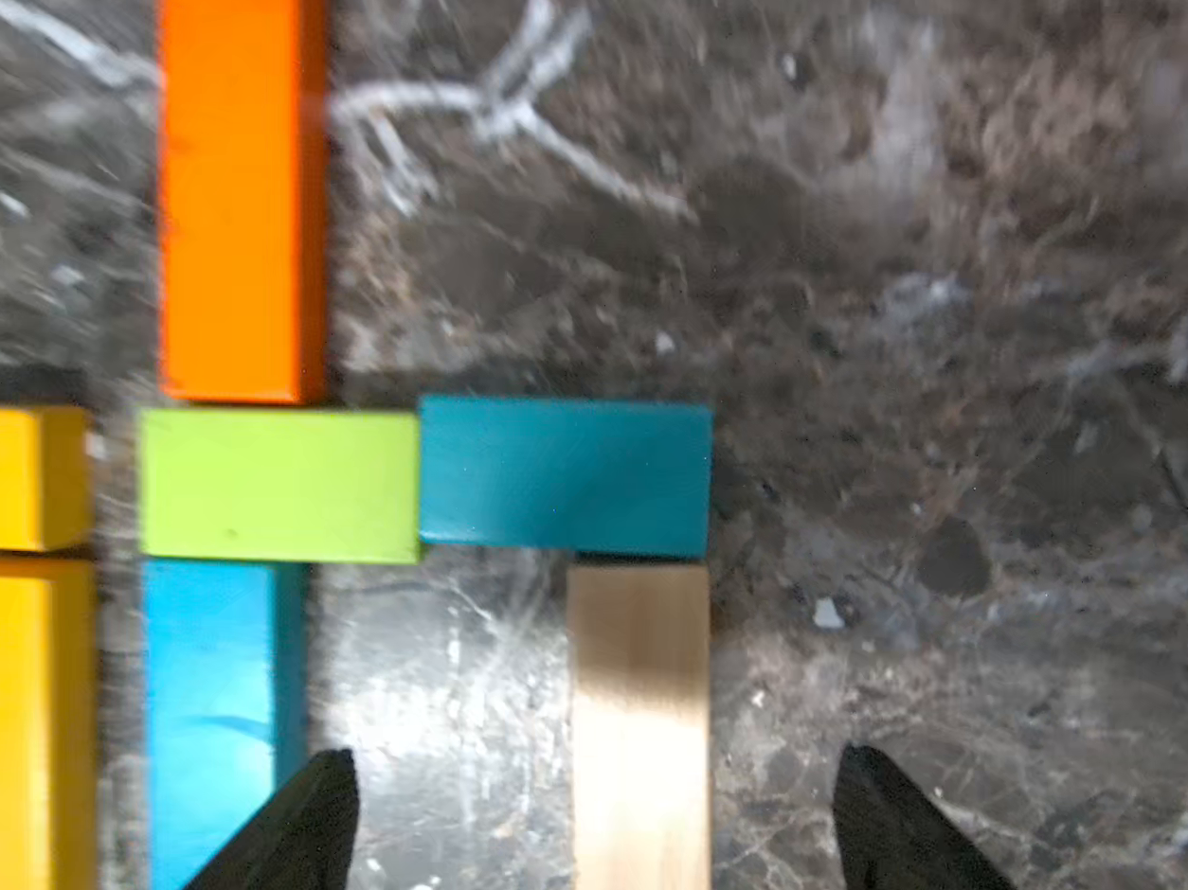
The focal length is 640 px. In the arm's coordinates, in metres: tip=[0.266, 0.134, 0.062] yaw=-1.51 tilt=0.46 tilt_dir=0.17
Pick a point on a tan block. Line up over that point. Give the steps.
Tan block: at (635, 719)
Going straight down, the gripper lands at: (600, 669)
Offset right in the picture ≈ 0.007 m
Offset up in the picture ≈ -0.009 m
Picture right, in the arm's axes = (cos(yaw), sin(yaw)) = (cos(-1.51), sin(-1.51)) = (0.061, -0.998)
Picture up, in the arm's axes = (-sin(yaw), cos(yaw)) = (0.998, 0.061)
Move = offset right × picture right + offset up × picture up = 0.007 × (0.061, -0.998) + (-0.009) × (0.998, 0.061) = (-0.009, -0.008) m
Goal = tip + move = (0.266, 0.134) + (-0.009, -0.008) = (0.257, 0.126) m
Distance to move = √((-0.009)² + (-0.008)²) = 0.012 m
Already lined up (within 0.02 m)? 0.012 < 0.02, so yes
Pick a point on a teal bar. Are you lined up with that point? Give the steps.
Teal bar: at (561, 472)
Going straight down, the gripper lands at: (600, 669)
Offset right in the picture ≈ -0.009 m
Offset up in the picture ≈ 0.040 m
Picture right, in the arm's axes = (cos(yaw), sin(yaw)) = (cos(-1.51), sin(-1.51)) = (0.061, -0.998)
Picture up, in the arm's axes = (-sin(yaw), cos(yaw)) = (0.998, 0.061)
Move = offset right × picture right + offset up × picture up = -0.009 × (0.061, -0.998) + 0.040 × (0.998, 0.061) = (0.039, 0.011) m
Goal = tip + move = (0.266, 0.134) + (0.039, 0.011) = (0.305, 0.145) m
Distance to move = √(0.039² + 0.011²) = 0.041 m
Lined up (within 0.02 m)? 0.041 ≥ 0.02, so no
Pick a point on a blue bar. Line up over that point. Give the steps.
Blue bar: at (219, 719)
Going straight down, the gripper lands at: (600, 669)
Offset right in the picture ≈ -0.083 m
Offset up in the picture ≈ -0.012 m
Picture right, in the arm's axes = (cos(yaw), sin(yaw)) = (cos(-1.51), sin(-1.51)) = (0.061, -0.998)
Picture up, in the arm's axes = (-sin(yaw), cos(yaw)) = (0.998, 0.061)
Move = offset right × picture right + offset up × picture up = -0.083 × (0.061, -0.998) + (-0.012) × (0.998, 0.061) = (-0.017, 0.082) m
Goal = tip + move = (0.266, 0.134) + (-0.017, 0.082) = (0.249, 0.216) m
Distance to move = √((-0.017)² + 0.082²) = 0.084 m
Already lined up (within 0.02 m)? 0.084 ≥ 0.02, so no
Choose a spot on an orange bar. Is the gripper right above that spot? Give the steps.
Orange bar: at (242, 167)
Going straight down, the gripper lands at: (600, 669)
Offset right in the picture ≈ -0.075 m
Offset up in the picture ≈ 0.098 m
Picture right, in the arm's axes = (cos(yaw), sin(yaw)) = (cos(-1.51), sin(-1.51)) = (0.061, -0.998)
Picture up, in the arm's axes = (-sin(yaw), cos(yaw)) = (0.998, 0.061)
Move = offset right × picture right + offset up × picture up = -0.075 × (0.061, -0.998) + 0.098 × (0.998, 0.061) = (0.093, 0.081) m
Goal = tip + move = (0.266, 0.134) + (0.093, 0.081) = (0.359, 0.215) m
Distance to move = √(0.093² + 0.081²) = 0.123 m
Lined up (within 0.02 m)? 0.123 ≥ 0.02, so no
